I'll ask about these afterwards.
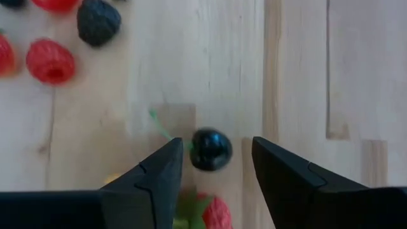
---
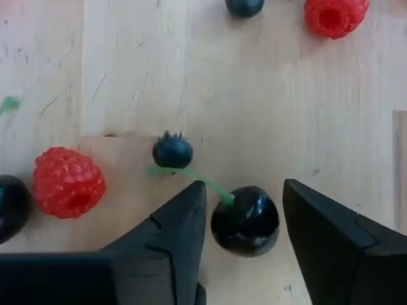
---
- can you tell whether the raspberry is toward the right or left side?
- Left
